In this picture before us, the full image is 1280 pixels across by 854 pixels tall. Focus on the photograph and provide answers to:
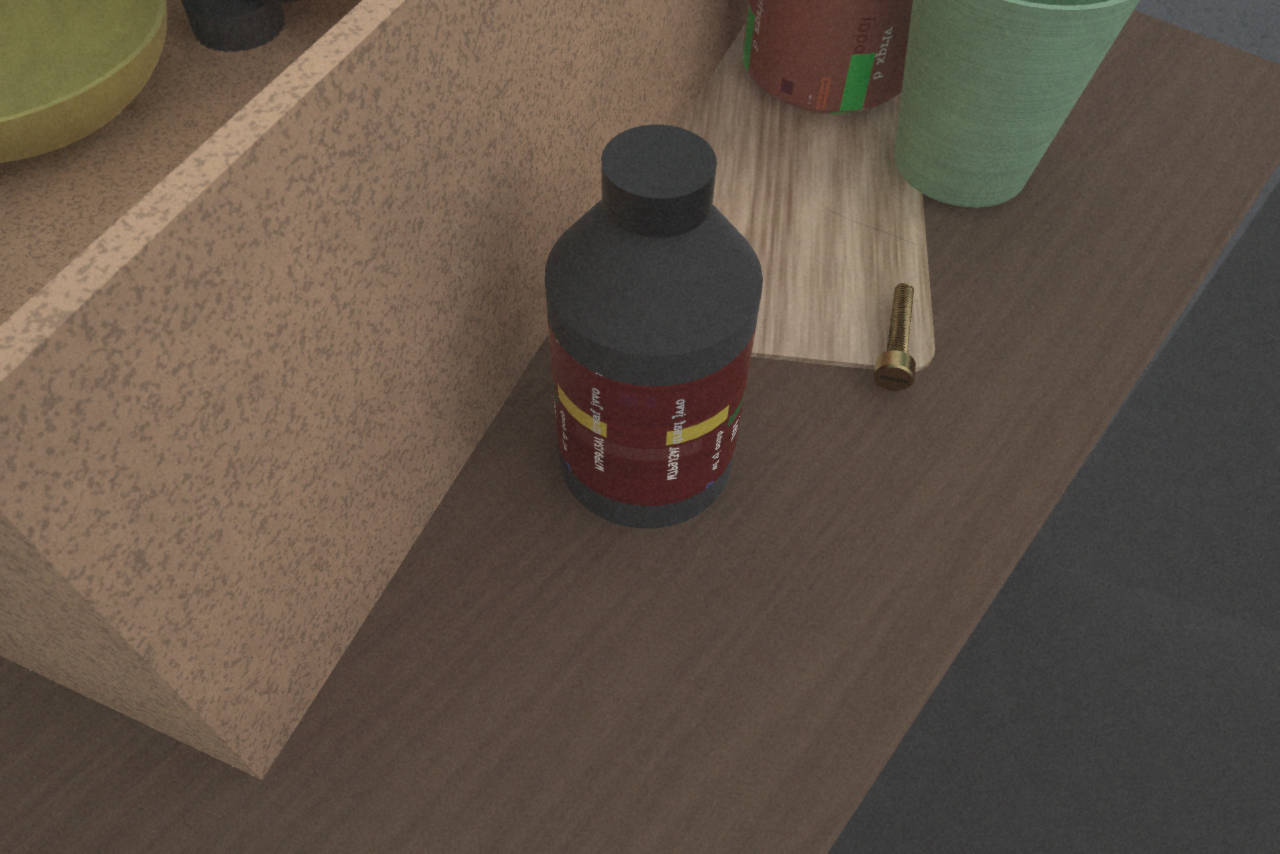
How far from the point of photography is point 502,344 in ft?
1.142

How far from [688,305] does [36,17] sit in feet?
1.404

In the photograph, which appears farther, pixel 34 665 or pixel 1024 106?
pixel 1024 106

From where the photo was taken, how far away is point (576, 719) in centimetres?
29.6

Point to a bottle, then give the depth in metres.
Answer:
[651, 333], 0.261 metres

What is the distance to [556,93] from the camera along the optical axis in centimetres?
32.1

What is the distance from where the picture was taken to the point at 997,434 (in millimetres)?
365

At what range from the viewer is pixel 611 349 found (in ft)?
0.868

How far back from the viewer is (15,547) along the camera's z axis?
17.9 centimetres

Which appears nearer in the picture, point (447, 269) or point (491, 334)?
point (447, 269)

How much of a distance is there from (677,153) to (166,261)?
0.128m

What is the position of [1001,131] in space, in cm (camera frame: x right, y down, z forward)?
(14.9, -12.2, 39.9)

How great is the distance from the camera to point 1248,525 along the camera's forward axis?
1.299 meters

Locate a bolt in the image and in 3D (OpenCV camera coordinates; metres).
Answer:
(896, 359), at (0.096, -0.025, 0.363)

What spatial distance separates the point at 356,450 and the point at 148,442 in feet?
0.271

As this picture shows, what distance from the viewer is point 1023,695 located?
1150 millimetres

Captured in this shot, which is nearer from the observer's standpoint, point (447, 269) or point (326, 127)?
point (326, 127)

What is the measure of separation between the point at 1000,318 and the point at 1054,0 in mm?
144

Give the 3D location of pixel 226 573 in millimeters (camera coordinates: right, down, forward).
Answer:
(-99, 35, 231)
